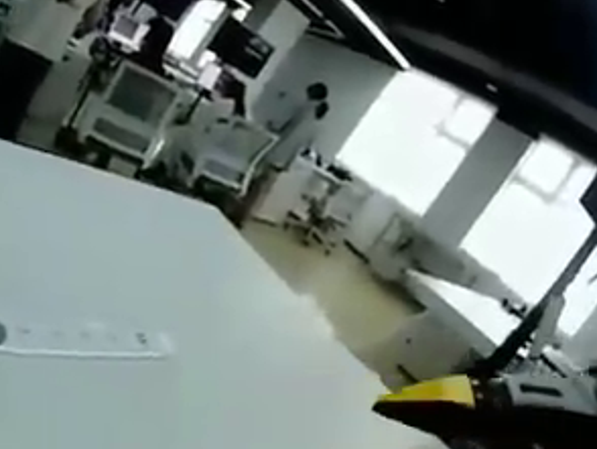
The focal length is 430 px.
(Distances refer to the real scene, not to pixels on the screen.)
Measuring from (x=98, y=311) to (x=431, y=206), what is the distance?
494.1 cm

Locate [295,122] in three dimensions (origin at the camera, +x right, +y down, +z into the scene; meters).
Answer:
(-0.043, -0.853, 3.559)

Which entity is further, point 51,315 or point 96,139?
point 96,139

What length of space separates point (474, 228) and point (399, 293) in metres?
1.188

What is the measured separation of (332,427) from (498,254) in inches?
176.86

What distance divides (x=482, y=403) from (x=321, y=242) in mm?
4765

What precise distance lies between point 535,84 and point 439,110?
5.355ft

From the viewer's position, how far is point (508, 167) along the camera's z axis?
4.665 meters

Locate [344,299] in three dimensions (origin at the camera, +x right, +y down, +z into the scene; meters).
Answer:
(0.400, 0.663, 3.751)

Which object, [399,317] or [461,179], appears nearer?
[399,317]

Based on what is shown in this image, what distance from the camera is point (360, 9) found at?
4.474 metres

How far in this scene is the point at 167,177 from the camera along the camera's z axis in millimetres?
3312

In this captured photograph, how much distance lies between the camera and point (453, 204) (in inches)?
194.07

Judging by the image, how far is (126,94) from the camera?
231.4 cm

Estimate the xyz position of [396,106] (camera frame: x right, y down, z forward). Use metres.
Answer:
(1.302, -1.649, 5.683)

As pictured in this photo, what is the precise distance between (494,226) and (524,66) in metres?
1.892

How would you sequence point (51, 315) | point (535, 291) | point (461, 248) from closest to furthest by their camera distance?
1. point (51, 315)
2. point (535, 291)
3. point (461, 248)

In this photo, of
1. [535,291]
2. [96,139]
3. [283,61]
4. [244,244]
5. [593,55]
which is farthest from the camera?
[283,61]

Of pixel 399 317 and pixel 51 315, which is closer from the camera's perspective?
pixel 51 315

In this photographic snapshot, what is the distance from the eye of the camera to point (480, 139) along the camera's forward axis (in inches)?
194.31

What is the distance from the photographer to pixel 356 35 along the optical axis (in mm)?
5957

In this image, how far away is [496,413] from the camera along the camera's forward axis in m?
0.173

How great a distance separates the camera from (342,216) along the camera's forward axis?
490.2 centimetres
